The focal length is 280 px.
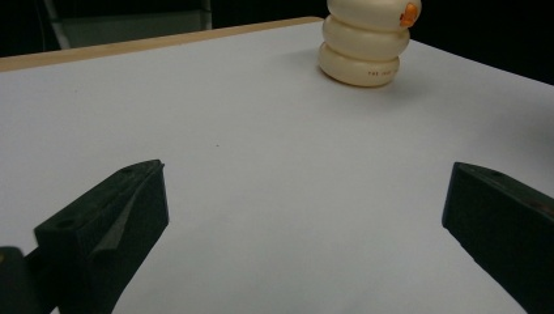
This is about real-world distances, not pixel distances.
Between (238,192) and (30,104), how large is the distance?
217 millimetres

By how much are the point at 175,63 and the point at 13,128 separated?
0.585 ft

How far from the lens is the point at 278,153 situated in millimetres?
237

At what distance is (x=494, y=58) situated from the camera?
21.14 inches

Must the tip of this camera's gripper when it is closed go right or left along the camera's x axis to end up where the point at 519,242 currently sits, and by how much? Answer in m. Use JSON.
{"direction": "right", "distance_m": 0.048}

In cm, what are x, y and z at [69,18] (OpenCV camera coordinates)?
(-96.8, -64.6, 131.4)

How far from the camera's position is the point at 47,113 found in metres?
0.247

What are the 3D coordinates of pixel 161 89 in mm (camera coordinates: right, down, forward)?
(-123, -72, 299)

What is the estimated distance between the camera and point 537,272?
0.063 meters

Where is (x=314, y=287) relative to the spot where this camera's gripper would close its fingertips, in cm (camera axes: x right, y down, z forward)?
(1.1, 6.3, 4.0)

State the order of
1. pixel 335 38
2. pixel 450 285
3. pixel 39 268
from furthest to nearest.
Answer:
pixel 335 38, pixel 450 285, pixel 39 268

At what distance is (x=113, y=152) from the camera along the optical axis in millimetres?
218

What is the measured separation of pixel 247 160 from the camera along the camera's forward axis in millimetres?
227

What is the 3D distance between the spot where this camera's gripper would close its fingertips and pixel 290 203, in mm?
87

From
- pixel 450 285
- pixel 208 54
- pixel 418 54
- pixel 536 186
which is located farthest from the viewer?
pixel 418 54

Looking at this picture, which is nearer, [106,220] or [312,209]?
[106,220]

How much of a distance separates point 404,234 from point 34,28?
1805mm

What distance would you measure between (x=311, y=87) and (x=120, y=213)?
29.9 cm

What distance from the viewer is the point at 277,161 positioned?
0.229 meters

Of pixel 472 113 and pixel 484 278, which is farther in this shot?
pixel 472 113

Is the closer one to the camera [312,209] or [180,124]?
[312,209]

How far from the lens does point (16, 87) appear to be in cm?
27.5

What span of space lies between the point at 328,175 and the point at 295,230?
2.37 inches

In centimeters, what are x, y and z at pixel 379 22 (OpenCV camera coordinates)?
(10.6, -13.9, 29.1)

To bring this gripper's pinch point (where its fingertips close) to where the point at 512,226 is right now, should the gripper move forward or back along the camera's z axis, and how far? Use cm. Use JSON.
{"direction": "back", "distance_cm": 4.6}

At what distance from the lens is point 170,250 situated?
0.161 m

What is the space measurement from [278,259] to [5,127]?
0.799 ft
